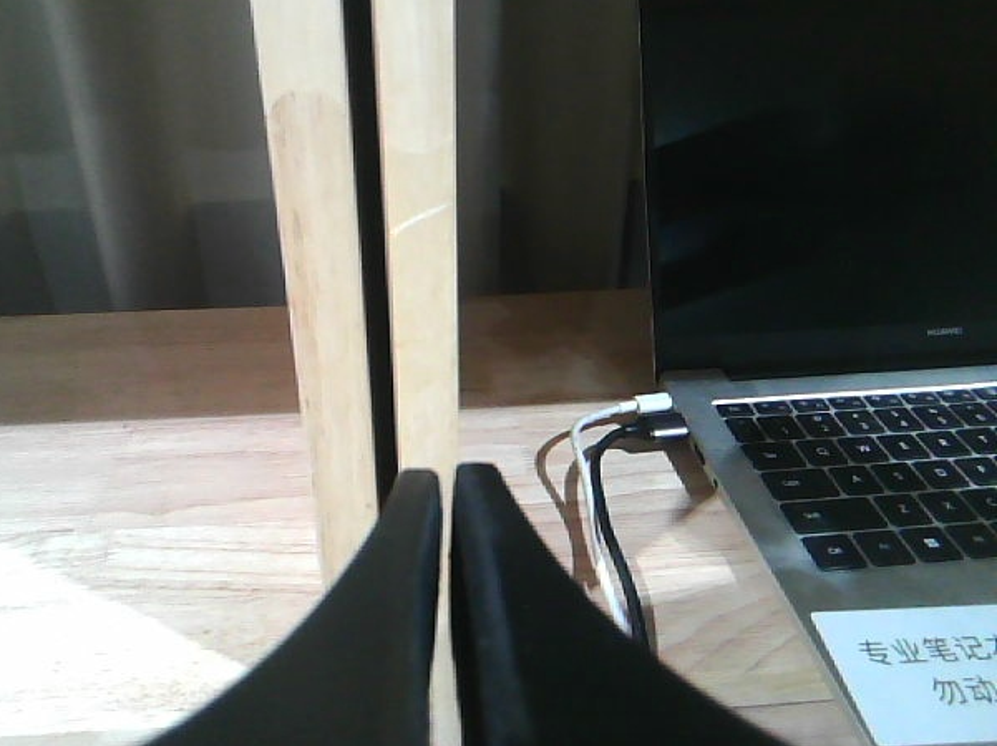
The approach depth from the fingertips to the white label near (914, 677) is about 100mm.
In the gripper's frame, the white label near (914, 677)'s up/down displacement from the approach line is 132mm down.
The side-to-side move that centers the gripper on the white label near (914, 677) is 152mm right.
